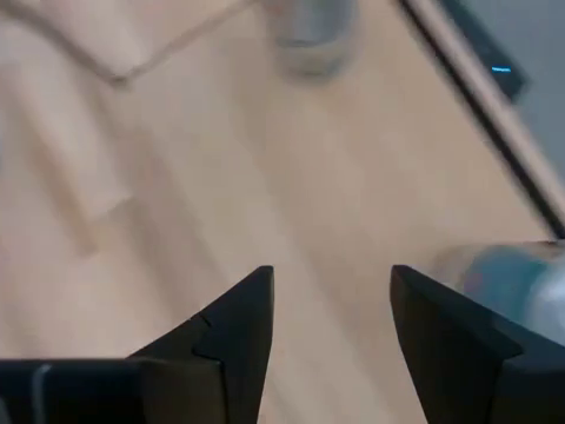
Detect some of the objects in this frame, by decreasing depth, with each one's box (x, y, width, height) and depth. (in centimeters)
wooden block: [6, 28, 125, 189], 34.1 cm
metal tin can: [265, 0, 90, 75], 20.4 cm

